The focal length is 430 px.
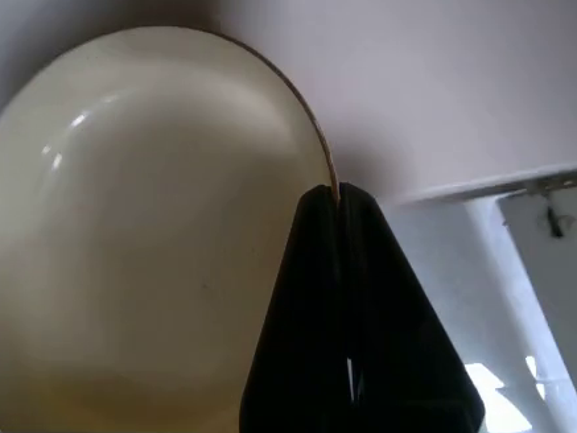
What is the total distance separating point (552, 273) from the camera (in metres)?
0.354

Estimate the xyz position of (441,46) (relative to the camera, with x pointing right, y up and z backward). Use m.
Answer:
(0.056, 0.063, -0.156)

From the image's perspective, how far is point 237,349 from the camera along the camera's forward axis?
0.150 m

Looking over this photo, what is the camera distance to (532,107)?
0.150 meters

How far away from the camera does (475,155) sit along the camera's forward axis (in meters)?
0.154

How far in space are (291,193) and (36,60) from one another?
0.140 metres

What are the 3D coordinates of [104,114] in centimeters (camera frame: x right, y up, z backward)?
(-7.0, 3.9, -16.5)

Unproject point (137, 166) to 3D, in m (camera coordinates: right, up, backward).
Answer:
(-0.057, 0.019, -0.165)

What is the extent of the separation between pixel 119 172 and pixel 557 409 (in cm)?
60.0

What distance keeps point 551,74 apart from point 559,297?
0.279 m

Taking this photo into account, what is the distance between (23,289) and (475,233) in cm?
51.7

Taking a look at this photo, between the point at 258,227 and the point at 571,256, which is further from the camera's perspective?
the point at 571,256

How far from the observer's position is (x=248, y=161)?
0.157 meters

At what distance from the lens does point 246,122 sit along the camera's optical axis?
6.11 inches

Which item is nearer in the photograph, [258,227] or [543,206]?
[258,227]

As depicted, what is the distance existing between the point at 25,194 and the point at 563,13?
0.208 meters

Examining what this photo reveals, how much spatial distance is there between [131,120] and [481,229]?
497 millimetres

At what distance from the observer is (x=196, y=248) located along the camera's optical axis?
16.1 cm

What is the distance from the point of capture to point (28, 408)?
0.146 meters

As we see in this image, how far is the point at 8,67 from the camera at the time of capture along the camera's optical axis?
0.196 m

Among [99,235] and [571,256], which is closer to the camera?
[99,235]
